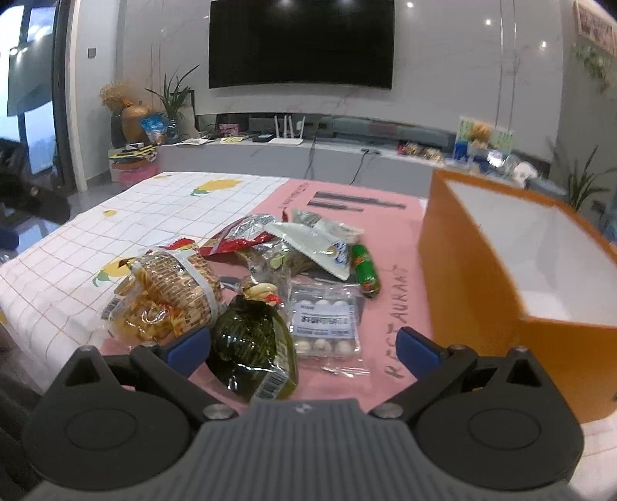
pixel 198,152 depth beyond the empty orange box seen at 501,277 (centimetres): 155.8
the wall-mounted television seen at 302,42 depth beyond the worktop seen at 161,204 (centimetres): 82.5
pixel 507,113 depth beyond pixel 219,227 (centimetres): 85.1
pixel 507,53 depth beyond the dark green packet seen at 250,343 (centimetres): 86.2
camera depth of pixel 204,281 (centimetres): 22.1
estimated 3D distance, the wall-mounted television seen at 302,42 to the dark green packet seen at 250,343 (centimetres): 174.3
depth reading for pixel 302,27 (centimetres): 128.5
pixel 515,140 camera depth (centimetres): 134.6
